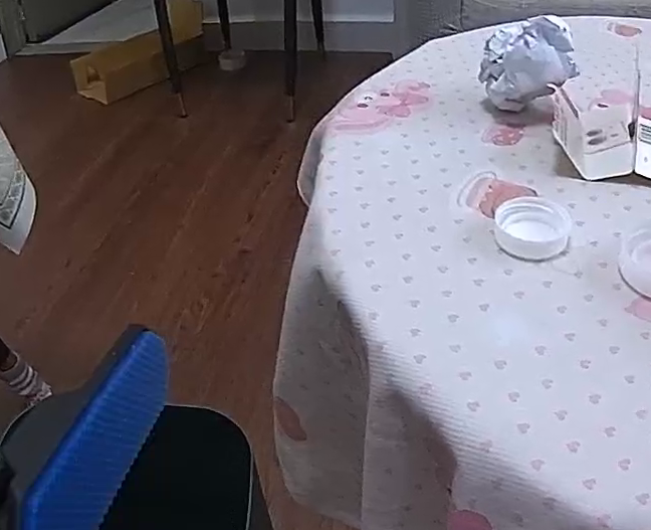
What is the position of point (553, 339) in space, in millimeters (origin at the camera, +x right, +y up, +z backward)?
(76, -27, -200)

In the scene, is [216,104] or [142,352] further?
[216,104]

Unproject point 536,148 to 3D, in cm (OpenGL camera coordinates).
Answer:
(10.8, 5.8, -29.9)

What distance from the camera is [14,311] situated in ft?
3.298

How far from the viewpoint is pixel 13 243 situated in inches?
25.30

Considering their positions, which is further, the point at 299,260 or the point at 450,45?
the point at 450,45

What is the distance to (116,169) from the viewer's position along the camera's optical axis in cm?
135.9

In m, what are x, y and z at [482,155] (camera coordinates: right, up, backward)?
(0.078, 0.054, -0.296)

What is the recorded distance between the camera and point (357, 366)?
24.8 centimetres

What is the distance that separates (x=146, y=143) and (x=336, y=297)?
4.348ft

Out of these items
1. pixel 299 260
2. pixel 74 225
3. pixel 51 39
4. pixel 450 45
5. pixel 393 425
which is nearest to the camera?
pixel 393 425

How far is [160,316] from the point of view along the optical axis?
0.985 m

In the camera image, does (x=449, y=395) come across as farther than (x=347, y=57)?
No

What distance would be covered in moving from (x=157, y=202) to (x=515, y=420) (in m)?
1.152

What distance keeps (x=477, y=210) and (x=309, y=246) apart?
7.4 centimetres

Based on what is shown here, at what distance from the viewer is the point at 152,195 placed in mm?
1266

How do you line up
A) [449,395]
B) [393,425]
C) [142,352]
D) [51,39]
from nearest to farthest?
[142,352] → [449,395] → [393,425] → [51,39]

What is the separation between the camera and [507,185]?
27.5 cm

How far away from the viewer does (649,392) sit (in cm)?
17.6

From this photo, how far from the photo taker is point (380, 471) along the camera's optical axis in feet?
0.734

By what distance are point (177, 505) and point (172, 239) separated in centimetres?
63.0

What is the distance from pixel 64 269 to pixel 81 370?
0.269 m

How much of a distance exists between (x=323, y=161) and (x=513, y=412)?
0.168 meters
